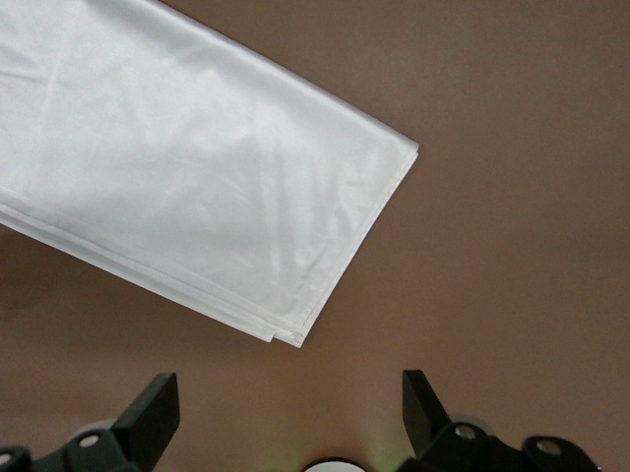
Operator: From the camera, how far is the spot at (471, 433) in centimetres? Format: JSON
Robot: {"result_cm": 10.4}
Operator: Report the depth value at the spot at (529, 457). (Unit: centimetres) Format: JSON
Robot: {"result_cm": 9.5}
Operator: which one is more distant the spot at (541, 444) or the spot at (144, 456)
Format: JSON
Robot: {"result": "spot at (144, 456)"}
